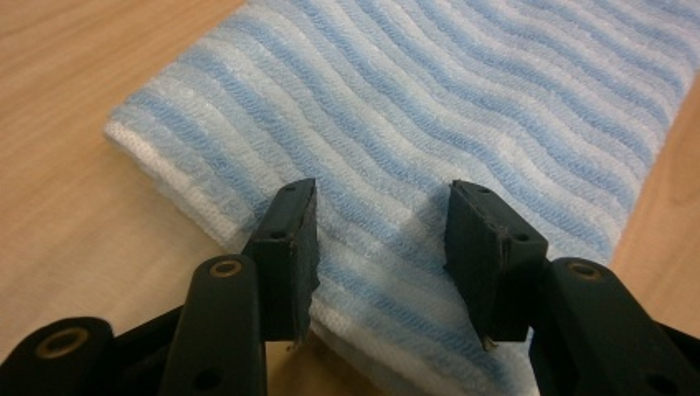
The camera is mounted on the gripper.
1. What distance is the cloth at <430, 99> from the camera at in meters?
~0.125m
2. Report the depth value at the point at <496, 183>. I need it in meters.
~0.110m
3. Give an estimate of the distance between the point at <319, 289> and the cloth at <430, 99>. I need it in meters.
~0.076m
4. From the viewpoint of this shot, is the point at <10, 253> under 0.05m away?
No
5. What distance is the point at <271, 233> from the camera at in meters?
~0.073m
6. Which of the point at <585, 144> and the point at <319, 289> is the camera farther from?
The point at <585, 144>
